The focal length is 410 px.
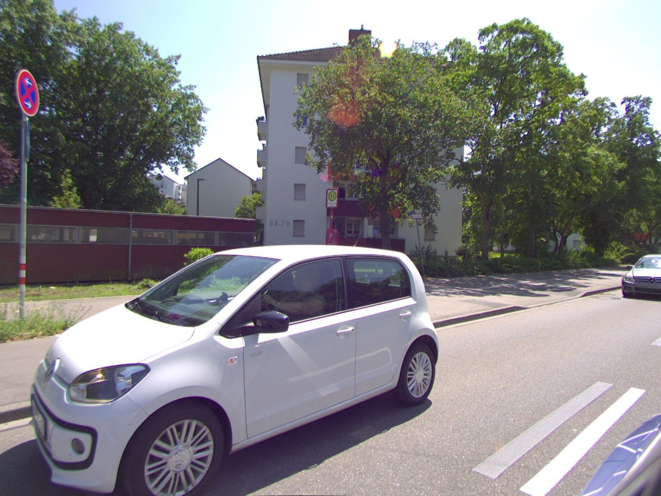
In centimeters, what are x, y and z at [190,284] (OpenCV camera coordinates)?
(-132, 33, 377)

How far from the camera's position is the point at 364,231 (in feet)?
102

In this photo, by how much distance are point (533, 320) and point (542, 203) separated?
17.3 metres

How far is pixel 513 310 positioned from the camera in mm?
10288

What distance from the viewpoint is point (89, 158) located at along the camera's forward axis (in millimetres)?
40088

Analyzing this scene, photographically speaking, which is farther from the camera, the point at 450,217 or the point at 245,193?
the point at 245,193

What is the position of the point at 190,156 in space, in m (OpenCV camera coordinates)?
(-17.55, -11.02, 50.00)

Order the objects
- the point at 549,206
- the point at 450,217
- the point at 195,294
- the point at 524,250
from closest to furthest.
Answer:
1. the point at 195,294
2. the point at 549,206
3. the point at 524,250
4. the point at 450,217

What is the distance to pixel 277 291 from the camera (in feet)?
14.6

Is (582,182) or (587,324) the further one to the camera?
(582,182)

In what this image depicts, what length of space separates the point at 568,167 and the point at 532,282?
8612 mm

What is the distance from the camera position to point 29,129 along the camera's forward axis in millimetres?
5632

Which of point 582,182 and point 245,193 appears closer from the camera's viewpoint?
point 582,182

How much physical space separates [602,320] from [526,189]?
1645 centimetres

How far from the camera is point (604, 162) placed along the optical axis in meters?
27.9

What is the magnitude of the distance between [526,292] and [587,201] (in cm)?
2506

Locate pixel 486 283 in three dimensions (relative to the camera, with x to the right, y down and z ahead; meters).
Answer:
(5.86, 1.28, 16.06)

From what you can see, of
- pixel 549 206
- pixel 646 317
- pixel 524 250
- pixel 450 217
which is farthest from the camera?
pixel 450 217

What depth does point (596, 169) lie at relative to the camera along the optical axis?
92.6 feet

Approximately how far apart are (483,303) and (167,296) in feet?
28.6

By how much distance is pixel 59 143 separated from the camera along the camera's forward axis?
34.6m

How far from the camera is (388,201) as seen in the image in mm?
19495

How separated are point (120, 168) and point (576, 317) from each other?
1770 inches
